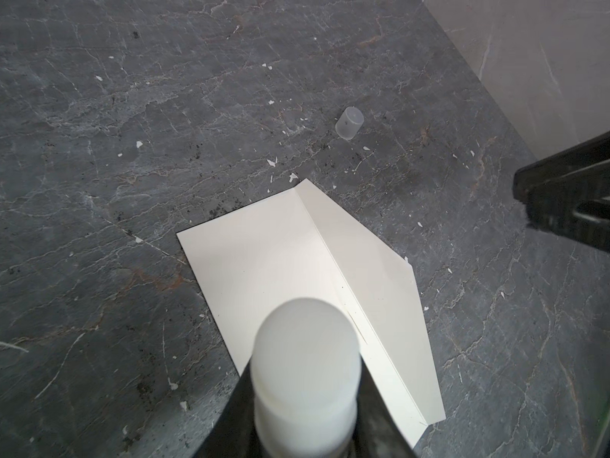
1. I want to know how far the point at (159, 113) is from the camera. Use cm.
22.5
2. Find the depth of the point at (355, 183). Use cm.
28.1
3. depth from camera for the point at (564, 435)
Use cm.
26.1
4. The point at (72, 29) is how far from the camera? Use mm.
223
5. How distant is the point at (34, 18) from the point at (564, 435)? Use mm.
610
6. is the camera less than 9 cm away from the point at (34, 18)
No
